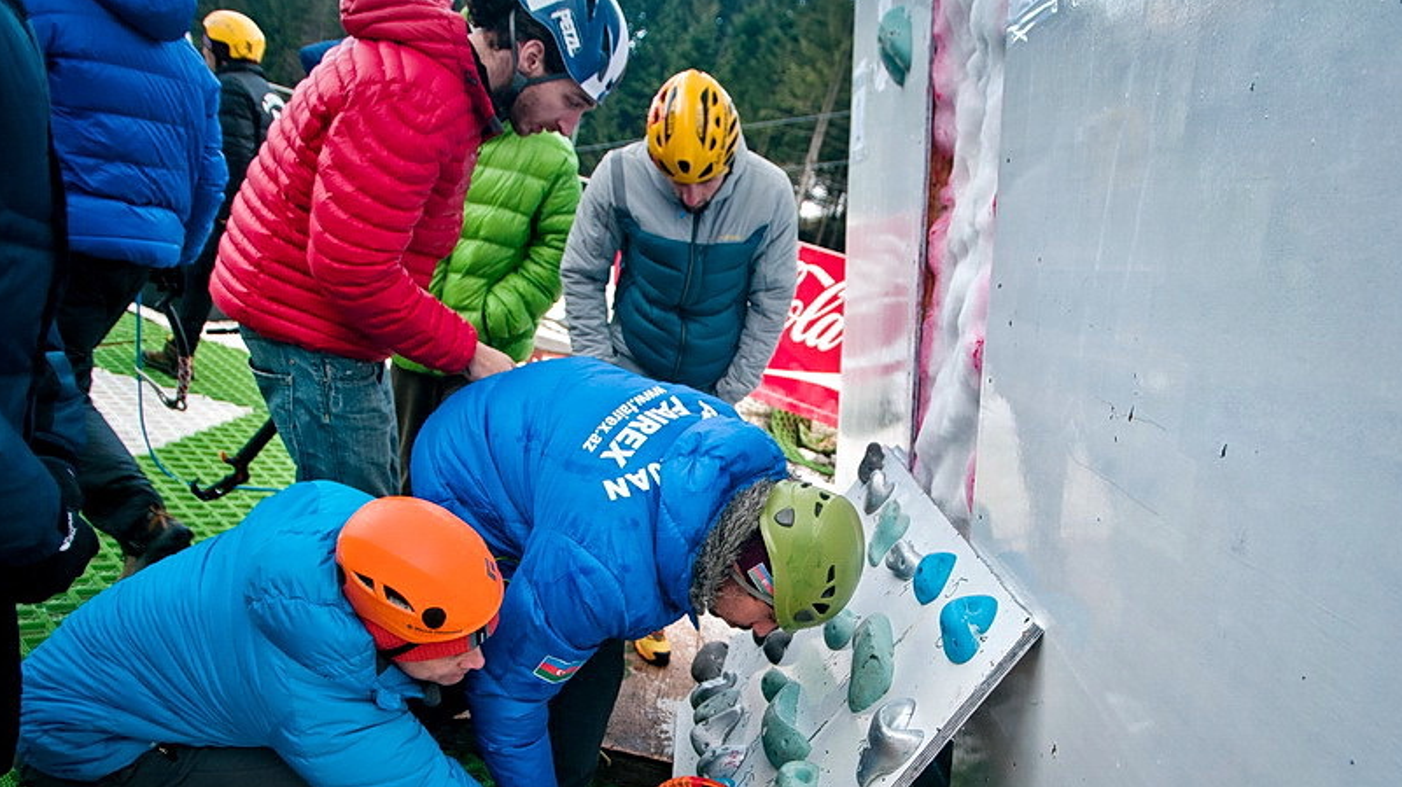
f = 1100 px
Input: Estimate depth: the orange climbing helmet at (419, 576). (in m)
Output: 1.529 metres.
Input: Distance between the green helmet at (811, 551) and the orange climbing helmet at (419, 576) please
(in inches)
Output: 22.6 inches.
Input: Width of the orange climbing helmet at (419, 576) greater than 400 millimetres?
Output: No.
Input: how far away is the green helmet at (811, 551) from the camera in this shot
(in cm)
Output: 163.6 centimetres.
